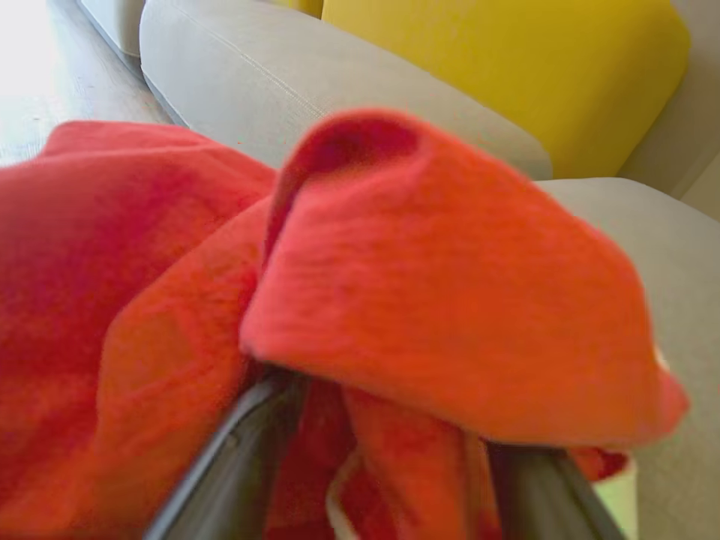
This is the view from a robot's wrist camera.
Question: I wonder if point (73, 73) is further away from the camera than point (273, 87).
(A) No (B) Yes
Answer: (B)

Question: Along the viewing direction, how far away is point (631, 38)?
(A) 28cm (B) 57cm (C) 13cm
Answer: (B)

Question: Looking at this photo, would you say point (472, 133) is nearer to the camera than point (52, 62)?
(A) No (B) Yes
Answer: (B)

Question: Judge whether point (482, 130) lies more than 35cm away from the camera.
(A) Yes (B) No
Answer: (A)

